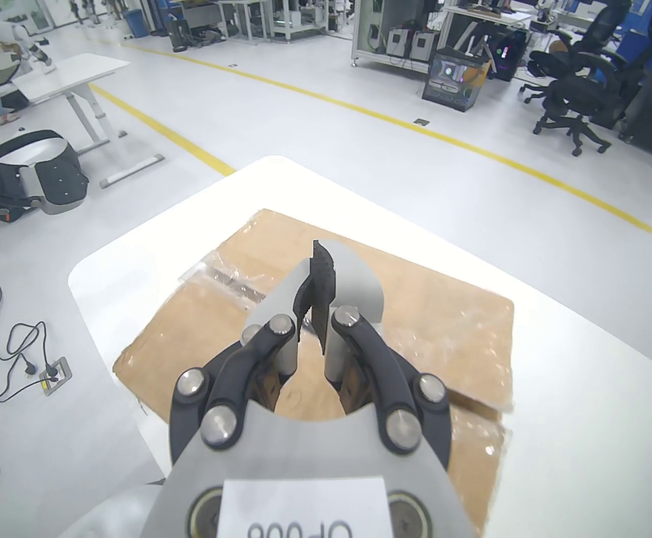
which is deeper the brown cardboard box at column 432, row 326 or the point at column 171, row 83 point at column 171, row 83
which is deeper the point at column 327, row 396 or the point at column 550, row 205 point at column 550, row 205
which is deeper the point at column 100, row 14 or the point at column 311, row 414 point at column 100, row 14
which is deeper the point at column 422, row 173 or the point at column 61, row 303 point at column 422, row 173
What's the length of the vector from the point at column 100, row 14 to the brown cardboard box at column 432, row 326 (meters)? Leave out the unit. 8.08
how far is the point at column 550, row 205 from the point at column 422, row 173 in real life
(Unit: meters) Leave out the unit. 0.85
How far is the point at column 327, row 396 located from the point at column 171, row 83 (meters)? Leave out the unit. 3.83
